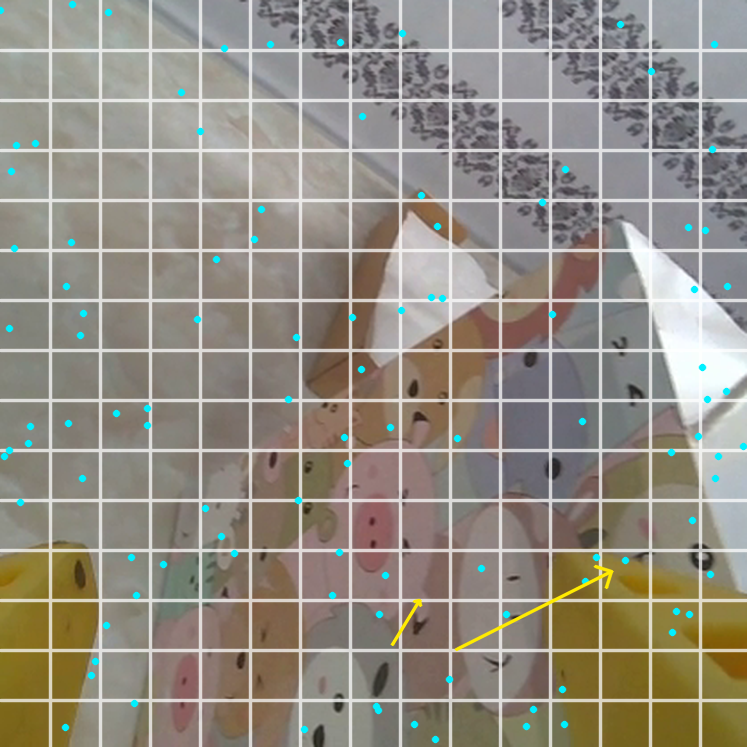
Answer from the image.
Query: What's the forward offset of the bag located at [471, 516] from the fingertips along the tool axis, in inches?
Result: I'd say 3.5 inches.
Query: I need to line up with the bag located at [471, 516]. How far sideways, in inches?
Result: 1.7 inches right, more or less.
